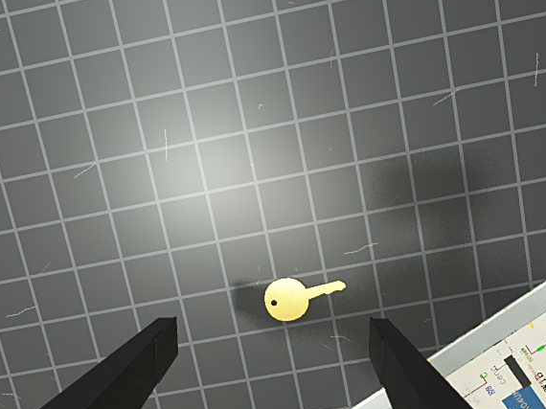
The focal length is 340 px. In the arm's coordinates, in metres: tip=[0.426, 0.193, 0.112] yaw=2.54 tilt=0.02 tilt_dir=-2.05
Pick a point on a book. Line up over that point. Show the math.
Book: at (513, 373)
Where the gripper would land: (279, 290)
Error right in the picture ≈ 0.134 m
Error up in the picture ≈ -0.041 m
Picture right, in the arm's axes = (cos(yaw), sin(yaw)) = (cos(2.54), sin(2.54)) = (-0.824, 0.566)
Picture up, in the arm's axes = (-sin(yaw), cos(yaw)) = (-0.566, -0.824)
Move = error right × picture right + error up × picture up = 0.134 × (-0.824, 0.566) + (-0.041) × (-0.566, -0.824) = (-0.087, 0.110) m
Goal = tip + move = (0.426, 0.193) + (-0.087, 0.110) = (0.339, 0.303) m
Distance to move = √((-0.087)² + 0.110²) = 0.140 m
Lined up before the move (within 0.02 m)? 0.140 ≥ 0.02, so no
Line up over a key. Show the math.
Key: at (294, 297)
Where the gripper would land: (279, 290)
Error right in the picture ≈ 0.009 m
Error up in the picture ≈ -0.005 m
Picture right, in the arm's axes = (cos(yaw), sin(yaw)) = (cos(2.54), sin(2.54)) = (-0.824, 0.566)
Picture up, in the arm's axes = (-sin(yaw), cos(yaw)) = (-0.566, -0.824)
Move = error right × picture right + error up × picture up = 0.009 × (-0.824, 0.566) + (-0.005) × (-0.566, -0.824) = (-0.005, 0.009) m
Goal = tip + move = (0.426, 0.193) + (-0.005, 0.009) = (0.421, 0.202) m
Distance to move = √((-0.005)² + 0.009²) = 0.010 m
Lined up before the move (within 0.02 m)? 0.010 < 0.02, so yes
